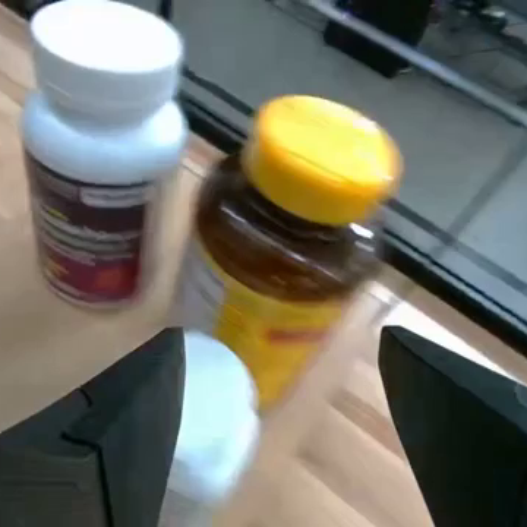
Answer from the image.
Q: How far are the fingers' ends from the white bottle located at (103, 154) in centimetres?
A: The gap from the gripper tips to the white bottle located at (103, 154) is around 10.5 cm.
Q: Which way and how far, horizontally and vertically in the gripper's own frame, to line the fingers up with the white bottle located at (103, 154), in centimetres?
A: Aligning the claw with the white bottle located at (103, 154) in the end effector's frame takes 6.2 cm left and 3.3 cm up.
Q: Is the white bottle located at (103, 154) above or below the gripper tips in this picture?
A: The white bottle located at (103, 154) appears above the gripper tips in the picture.
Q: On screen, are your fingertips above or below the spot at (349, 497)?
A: In the picture, the fingertips are above the spot at (349, 497).
